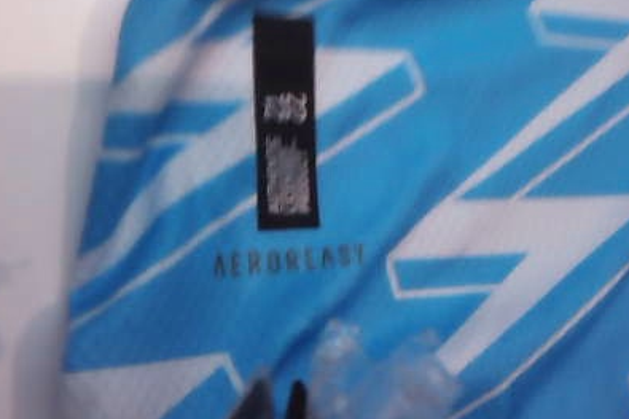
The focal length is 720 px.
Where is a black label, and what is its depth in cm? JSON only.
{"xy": [287, 134], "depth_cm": 17.6}
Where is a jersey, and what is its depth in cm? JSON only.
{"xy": [545, 51], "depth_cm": 21.8}
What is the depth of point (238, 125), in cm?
17.0
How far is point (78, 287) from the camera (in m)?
0.147
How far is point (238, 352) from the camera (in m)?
0.159
